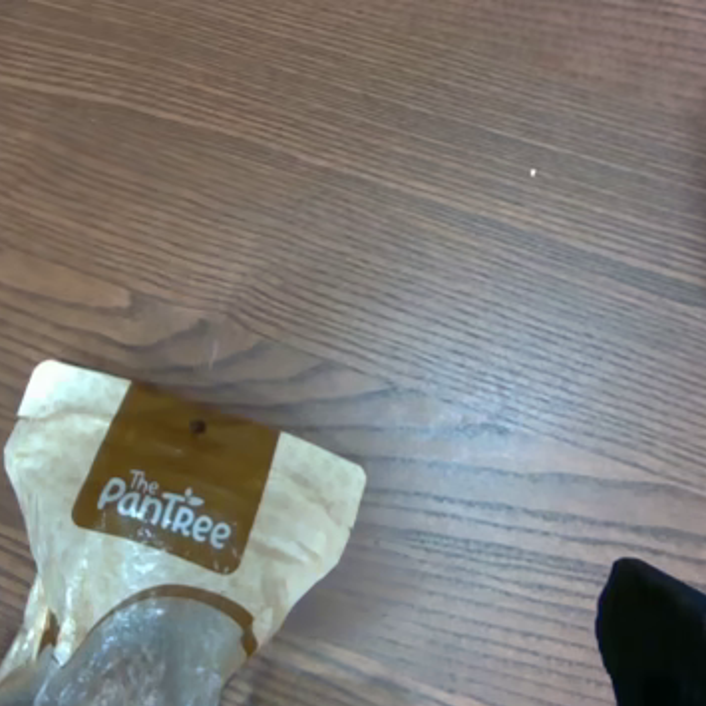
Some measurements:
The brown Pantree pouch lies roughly 16.3 cm from the fingertips.
